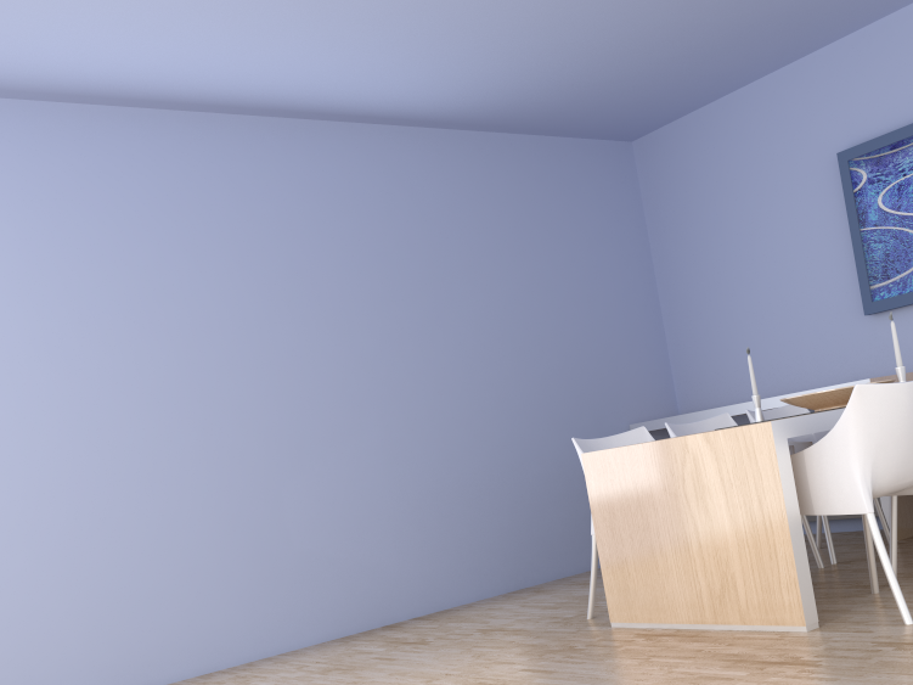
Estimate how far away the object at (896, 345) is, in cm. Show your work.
Opposite edges: (888, 312), (904, 382)
Real span ≈ 28.6 cm
Span in pixels = √((904 − 888)² + (382 − 312)²) = 72 px
Focal length ≈ 1080 px
Distance from the camera = focal length × real span ÷ span in pixels = 1080 × 28.6 ÷ 72 = 429.0 cm
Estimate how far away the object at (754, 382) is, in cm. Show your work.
Opposite edges: (749, 349), (759, 423)
Real span ≈ 33.6 cm
Span in pixels = √((759 − 749)² + (423 − 349)²) = 75 px
Distance from the camera = focal length × real span ÷ span in pixels = 1080 × 33.6 ÷ 75 = 483.8 cm
